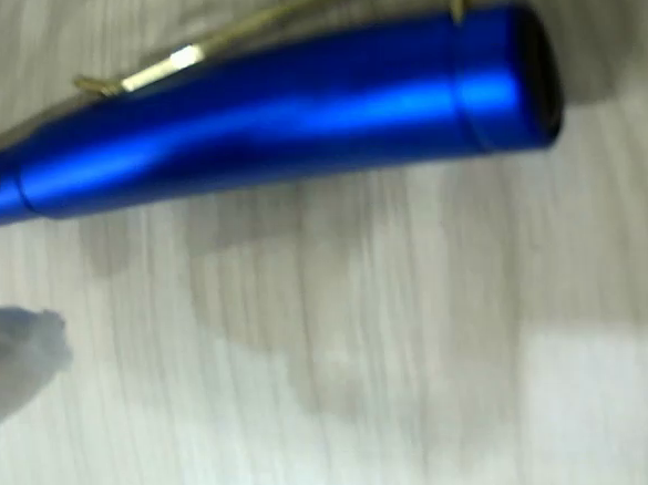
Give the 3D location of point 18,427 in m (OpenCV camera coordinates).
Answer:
(-0.054, 0.032, 0.099)

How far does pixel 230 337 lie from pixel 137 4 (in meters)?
0.046

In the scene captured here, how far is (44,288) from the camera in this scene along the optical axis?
0.091 m

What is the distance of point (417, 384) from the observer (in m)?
0.055

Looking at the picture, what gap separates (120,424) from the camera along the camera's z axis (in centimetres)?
8.1

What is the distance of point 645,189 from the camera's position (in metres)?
0.043

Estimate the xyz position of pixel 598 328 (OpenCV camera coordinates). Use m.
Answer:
(0.021, 0.006, 0.046)

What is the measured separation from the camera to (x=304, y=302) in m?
0.062

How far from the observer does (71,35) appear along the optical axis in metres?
0.090

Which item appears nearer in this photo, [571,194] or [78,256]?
[571,194]

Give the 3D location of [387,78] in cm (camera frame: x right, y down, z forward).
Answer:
(0.4, -1.1, 4.4)

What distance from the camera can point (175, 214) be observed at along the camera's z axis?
7.3 centimetres

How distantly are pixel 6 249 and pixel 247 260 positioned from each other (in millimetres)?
58

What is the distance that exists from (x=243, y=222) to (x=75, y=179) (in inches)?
0.79

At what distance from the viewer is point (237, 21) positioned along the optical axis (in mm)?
67

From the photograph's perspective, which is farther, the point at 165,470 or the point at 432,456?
the point at 165,470

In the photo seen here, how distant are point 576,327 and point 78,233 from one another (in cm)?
6.6

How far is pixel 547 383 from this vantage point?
0.158 feet

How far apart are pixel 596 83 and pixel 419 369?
0.092 ft

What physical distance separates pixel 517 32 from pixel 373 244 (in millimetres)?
24

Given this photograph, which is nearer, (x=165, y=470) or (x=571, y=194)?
(x=571, y=194)
